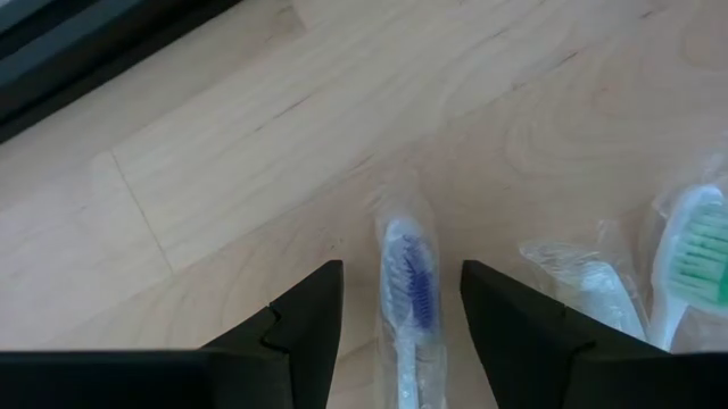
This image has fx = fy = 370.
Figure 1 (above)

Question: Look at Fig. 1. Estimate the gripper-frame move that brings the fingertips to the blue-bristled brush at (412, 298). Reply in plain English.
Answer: The TCP reaches the blue-bristled brush at (412, 298) after a tool-frame translation of 0.003 metres to the right, 0.006 metres down and 0.005 metres back.

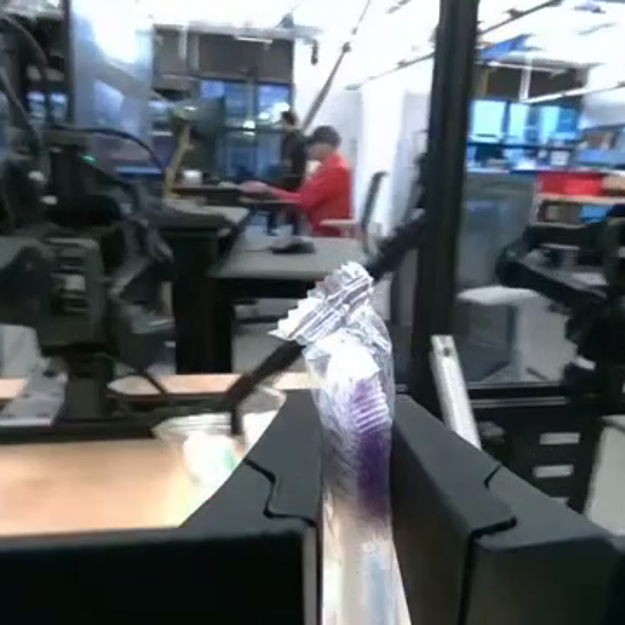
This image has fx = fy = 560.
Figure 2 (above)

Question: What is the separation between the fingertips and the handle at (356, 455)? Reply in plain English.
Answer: The handle at (356, 455) lies roughly 0.016 metres from the fingertips.

